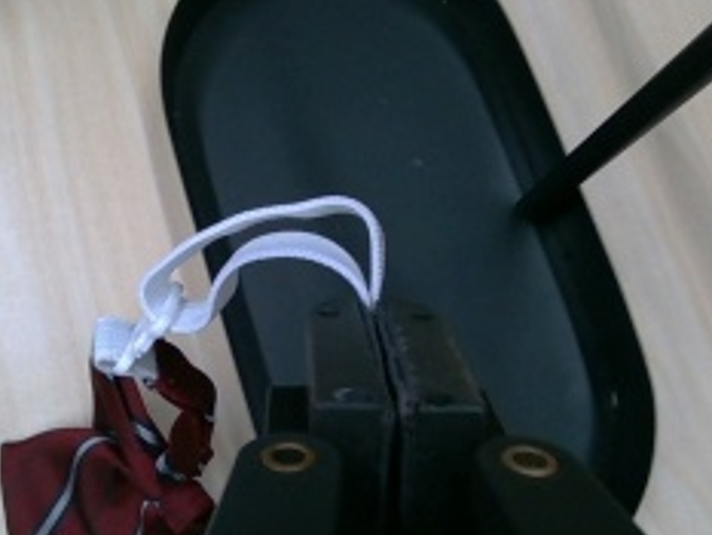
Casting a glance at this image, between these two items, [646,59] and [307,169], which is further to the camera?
[646,59]

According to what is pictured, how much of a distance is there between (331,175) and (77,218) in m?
0.11

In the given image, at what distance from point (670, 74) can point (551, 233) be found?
4.68 inches

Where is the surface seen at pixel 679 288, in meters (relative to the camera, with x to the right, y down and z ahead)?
(0.147, 0.010, 0.316)

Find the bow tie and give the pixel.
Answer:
[99, 475]

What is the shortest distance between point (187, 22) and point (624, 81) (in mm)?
212

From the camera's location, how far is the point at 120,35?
307mm

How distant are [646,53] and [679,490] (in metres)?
0.21

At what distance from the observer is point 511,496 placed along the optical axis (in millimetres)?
64

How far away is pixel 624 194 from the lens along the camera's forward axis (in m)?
0.32

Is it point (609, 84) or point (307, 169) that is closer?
point (307, 169)

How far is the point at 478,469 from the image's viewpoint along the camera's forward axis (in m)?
0.07

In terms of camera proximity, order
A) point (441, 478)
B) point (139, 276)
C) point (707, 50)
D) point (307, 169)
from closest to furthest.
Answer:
point (441, 478)
point (707, 50)
point (139, 276)
point (307, 169)

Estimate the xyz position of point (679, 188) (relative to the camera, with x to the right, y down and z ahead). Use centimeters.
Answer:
(15.2, -3.7, 32.9)

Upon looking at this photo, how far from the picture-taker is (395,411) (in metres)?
0.08

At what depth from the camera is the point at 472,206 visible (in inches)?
12.12

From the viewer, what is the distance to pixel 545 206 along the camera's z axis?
0.30m

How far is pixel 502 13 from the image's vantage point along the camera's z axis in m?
0.30
